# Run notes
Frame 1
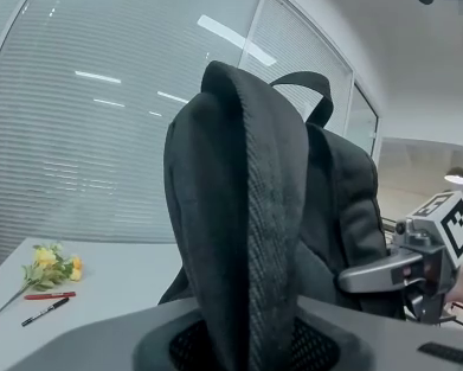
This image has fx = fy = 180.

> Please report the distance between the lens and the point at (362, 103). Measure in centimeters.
165
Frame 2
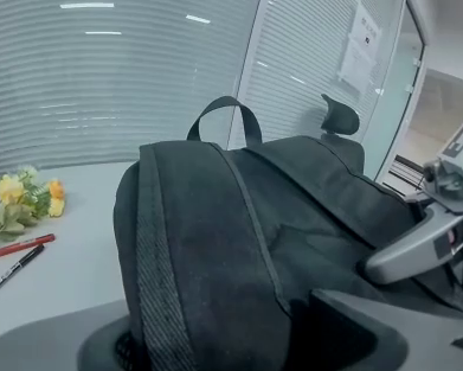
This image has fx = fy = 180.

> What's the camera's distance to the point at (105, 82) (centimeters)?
43
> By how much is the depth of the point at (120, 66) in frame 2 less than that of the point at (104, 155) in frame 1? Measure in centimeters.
21
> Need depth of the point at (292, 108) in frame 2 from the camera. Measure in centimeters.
77
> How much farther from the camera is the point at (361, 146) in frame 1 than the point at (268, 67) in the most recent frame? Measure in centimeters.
115
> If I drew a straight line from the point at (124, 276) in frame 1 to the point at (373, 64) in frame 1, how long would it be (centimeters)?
288
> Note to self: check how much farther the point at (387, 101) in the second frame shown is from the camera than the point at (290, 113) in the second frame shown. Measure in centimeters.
35
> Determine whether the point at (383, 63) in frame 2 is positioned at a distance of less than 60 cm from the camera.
No.
